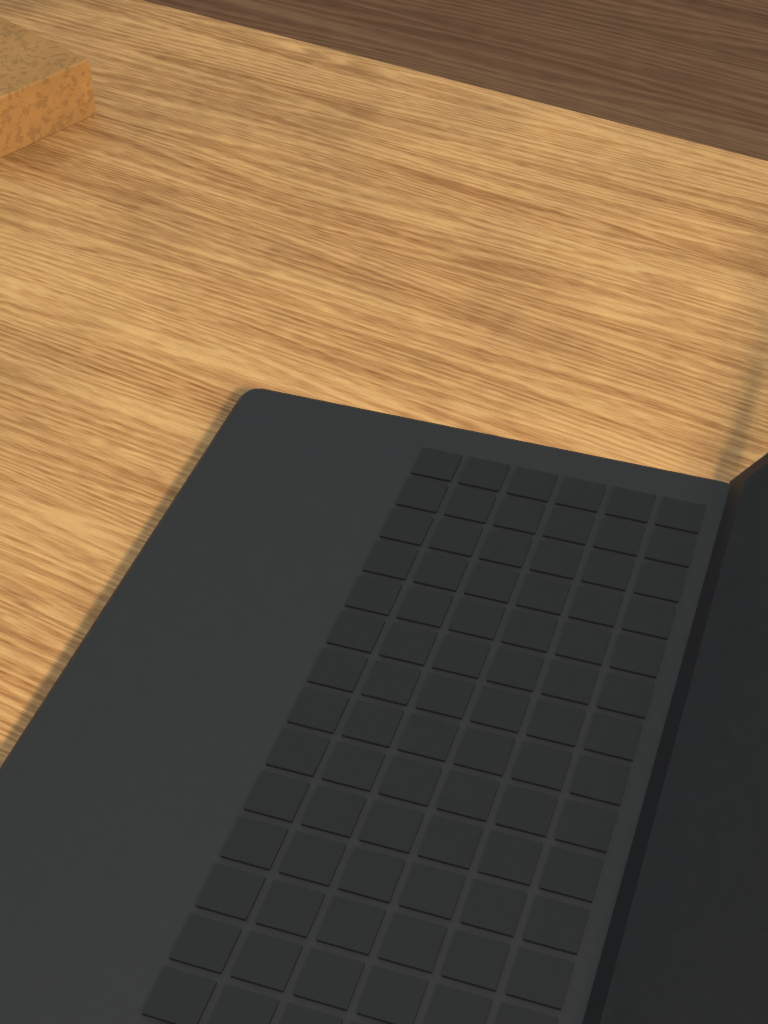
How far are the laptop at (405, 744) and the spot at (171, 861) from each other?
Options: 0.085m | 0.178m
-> 0.085m
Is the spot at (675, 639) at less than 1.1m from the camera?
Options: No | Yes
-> Yes
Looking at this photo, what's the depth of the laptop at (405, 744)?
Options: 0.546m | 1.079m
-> 0.546m
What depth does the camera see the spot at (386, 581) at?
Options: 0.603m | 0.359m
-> 0.603m
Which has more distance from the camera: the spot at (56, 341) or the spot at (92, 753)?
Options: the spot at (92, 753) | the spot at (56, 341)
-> the spot at (56, 341)
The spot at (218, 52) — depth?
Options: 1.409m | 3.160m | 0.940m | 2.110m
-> 0.940m
